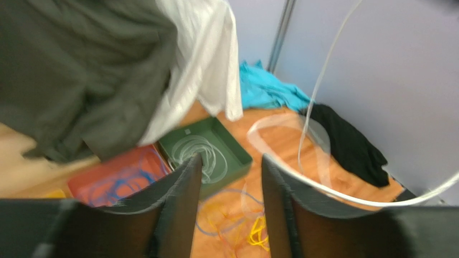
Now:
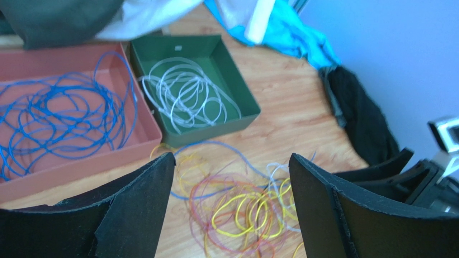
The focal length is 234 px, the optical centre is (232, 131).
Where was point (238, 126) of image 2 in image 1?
[241, 174]
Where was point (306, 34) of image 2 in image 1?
[279, 89]
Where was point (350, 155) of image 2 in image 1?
[340, 172]
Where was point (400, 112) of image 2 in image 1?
[373, 126]
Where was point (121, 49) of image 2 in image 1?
[152, 146]
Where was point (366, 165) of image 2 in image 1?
[356, 177]
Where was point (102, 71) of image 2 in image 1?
[143, 163]
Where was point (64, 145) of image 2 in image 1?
hidden
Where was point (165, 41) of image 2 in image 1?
[178, 131]
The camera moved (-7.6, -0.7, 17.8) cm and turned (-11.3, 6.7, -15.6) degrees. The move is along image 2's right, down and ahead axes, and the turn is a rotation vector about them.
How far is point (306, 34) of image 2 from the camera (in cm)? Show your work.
In image 1: (279, 89)
Lens distortion: small
Without the rotation = (279, 89) rotated by (11.3, -6.7, 15.6) degrees = (269, 52)
Shift in x = 269 - 306 = -37 px
Pixels from centre = 269 - 232 = 37 px
Depth = (focal length * move right - pixels from centre * move ahead) / shift = (234 * (-7.6) - 37 * 17.8) / (-37) = (-1778.4 - 658.6) / (-37) = -2437 / (-37) = 65.9 cm
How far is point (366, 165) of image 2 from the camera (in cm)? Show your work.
In image 1: (356, 177)
Lens distortion: small
Without the rotation = (356, 177) rotated by (11.3, -6.7, 15.6) degrees = (311, 155)
Shift in x = 311 - 366 = -55 px
Pixels from centre = 311 - 232 = 79 px
Depth = (focal length * move right - pixels from centre * move ahead) / shift = (234 * (-7.6) - 79 * 17.8) / (-55) = (-1778.4 - 1406.2) / (-55) = -3184.6 / (-55) = 57.9 cm
